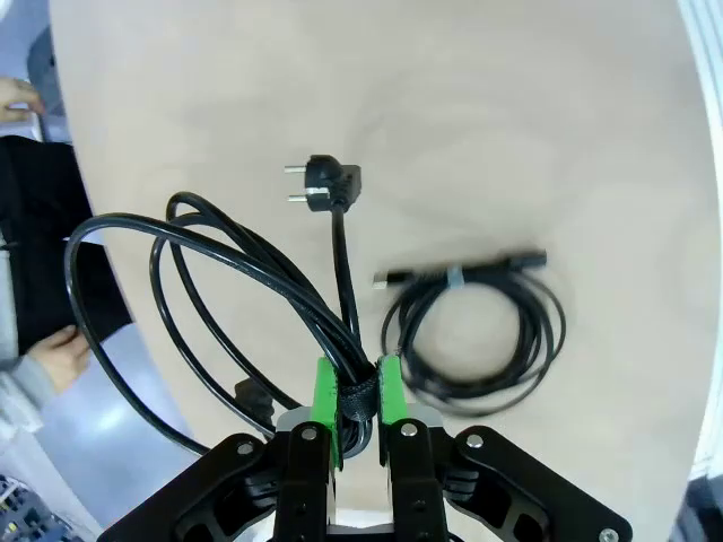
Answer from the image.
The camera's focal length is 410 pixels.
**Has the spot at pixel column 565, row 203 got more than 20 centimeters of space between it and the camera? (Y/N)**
Y

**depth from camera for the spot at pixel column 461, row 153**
29 centimeters

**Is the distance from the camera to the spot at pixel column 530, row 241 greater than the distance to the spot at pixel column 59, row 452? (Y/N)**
N

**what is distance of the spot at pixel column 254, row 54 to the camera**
29 centimeters

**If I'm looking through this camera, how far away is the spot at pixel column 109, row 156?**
34 centimeters

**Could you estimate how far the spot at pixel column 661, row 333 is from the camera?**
31 centimeters

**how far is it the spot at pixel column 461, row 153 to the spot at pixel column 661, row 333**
25 centimeters

